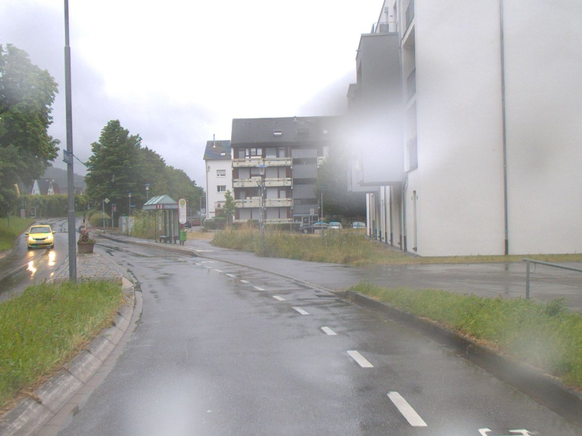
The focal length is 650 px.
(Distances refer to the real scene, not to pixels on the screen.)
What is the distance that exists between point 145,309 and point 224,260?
14.9 metres

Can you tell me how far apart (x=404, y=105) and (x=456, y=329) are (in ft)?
72.6

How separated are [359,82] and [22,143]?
2978 centimetres

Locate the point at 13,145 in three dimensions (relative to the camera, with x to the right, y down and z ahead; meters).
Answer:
(-21.97, -5.46, 50.41)

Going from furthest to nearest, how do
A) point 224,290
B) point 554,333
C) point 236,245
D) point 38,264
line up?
point 38,264 > point 236,245 > point 224,290 > point 554,333

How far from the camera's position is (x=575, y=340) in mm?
6897

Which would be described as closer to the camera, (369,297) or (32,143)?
(369,297)

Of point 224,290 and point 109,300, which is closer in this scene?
point 109,300

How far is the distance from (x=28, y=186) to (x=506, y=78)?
142 ft

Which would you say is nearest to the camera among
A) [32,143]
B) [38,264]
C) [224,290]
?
[224,290]

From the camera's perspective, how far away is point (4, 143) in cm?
5146

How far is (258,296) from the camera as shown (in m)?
13.6

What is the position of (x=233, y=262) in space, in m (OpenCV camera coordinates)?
(-2.29, 1.69, 25.47)

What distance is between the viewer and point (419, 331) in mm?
9421

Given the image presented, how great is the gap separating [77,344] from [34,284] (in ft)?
17.8

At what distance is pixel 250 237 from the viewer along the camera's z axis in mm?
35574

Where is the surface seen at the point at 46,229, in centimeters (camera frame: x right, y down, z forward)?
(-1673, 77, 4362)

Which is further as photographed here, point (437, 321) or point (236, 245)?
point (236, 245)

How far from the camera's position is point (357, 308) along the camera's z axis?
11.4 metres

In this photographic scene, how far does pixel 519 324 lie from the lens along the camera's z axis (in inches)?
312

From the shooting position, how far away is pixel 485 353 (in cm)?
737

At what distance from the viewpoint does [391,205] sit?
35.6 metres

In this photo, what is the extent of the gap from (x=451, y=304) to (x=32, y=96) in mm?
48561
